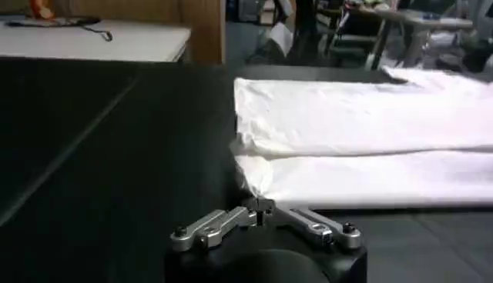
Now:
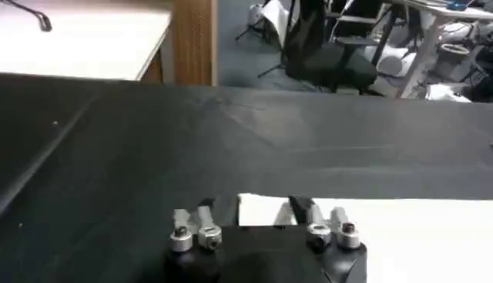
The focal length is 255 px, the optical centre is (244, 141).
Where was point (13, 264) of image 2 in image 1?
[127, 118]
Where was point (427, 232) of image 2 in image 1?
[334, 111]
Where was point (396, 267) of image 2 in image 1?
[311, 119]
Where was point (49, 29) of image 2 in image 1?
[110, 40]
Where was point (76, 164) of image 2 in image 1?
[145, 92]
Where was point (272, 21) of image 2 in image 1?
[278, 43]
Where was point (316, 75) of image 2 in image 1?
hidden
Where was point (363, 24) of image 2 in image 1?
[364, 41]
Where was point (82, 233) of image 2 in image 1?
[154, 111]
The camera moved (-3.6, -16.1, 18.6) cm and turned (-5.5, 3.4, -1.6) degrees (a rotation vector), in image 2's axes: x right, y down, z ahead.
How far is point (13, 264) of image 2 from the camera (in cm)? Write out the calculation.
Same point in image 1: (127, 118)
Lens distortion: small
Without the rotation = (127, 118) rotated by (5.5, -3.4, 1.6) degrees = (107, 88)
Disparity in y = 88 - 264 = -176 px
Pixels from centre = 88 - 141 = -53 px
Depth = (focal length · move down - pixels from centre · move ahead) / disparity = (255 · (-16.1) - (-53) · 18.6) / (-176) = (-4105.5 - (-985.8)) / (-176) = -3119.7 / (-176) = 17.7 cm
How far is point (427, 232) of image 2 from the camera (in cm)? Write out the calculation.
Same point in image 1: (334, 111)
Lens distortion: small
Without the rotation = (334, 111) rotated by (5.5, -3.4, 1.6) degrees = (320, 89)
Disparity in y = 89 - 232 = -143 px
Pixels from centre = 89 - 141 = -52 px
Depth = (focal length · move down - pixels from centre · move ahead) / disparity = (255 · (-16.1) - (-52) · 18.6) / (-143) = (-4105.5 - (-967.2)) / (-143) = -3138.3 / (-143) = 21.9 cm
